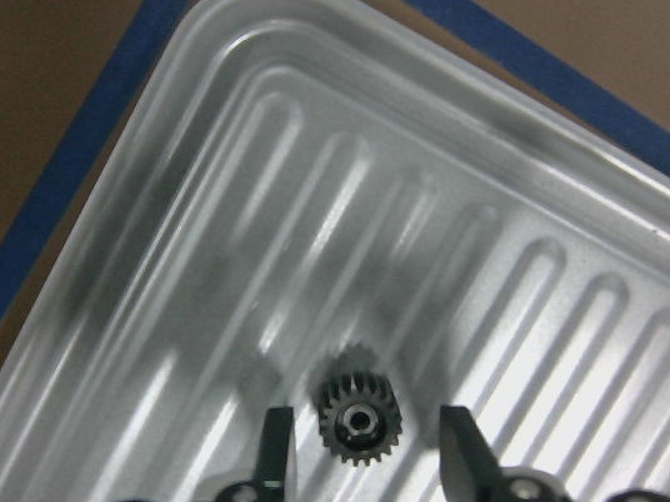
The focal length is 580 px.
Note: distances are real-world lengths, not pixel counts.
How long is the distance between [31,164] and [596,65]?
0.487ft

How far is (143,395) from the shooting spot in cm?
15.4

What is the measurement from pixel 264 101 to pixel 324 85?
1.6 centimetres

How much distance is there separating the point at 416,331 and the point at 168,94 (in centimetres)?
8.8

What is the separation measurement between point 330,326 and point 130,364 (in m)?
0.053

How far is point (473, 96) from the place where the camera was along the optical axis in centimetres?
14.3

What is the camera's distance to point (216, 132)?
5.71 inches

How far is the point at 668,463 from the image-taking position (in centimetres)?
16.4

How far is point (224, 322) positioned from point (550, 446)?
0.312 ft

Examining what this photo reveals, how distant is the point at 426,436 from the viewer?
0.522 ft

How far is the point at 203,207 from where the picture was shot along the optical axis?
0.485 ft

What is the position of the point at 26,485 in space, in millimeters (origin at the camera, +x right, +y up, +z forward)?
(-82, -63, 155)

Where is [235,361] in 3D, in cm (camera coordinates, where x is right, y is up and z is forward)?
(-2.6, -2.9, 15.4)

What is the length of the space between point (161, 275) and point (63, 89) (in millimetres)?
53

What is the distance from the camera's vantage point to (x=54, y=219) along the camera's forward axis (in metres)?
0.148

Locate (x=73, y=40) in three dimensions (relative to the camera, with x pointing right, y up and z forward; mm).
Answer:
(-66, 53, 143)

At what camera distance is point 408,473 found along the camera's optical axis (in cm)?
16.0

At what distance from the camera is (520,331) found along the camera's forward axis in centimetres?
15.7
